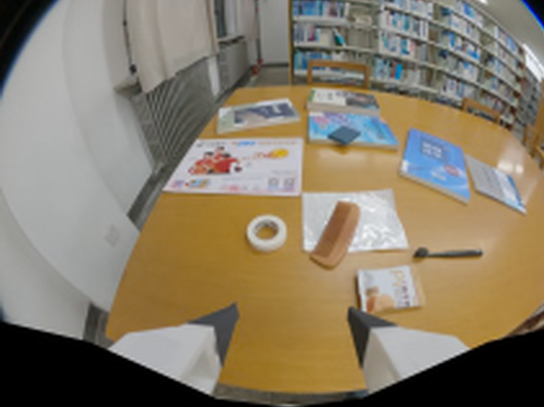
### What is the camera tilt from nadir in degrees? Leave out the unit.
44

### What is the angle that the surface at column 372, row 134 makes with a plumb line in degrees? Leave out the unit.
88

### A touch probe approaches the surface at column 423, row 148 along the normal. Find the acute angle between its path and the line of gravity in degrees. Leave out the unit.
2

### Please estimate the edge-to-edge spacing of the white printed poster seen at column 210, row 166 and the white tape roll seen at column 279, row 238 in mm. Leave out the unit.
77

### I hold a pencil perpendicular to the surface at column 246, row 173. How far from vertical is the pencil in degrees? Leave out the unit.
1

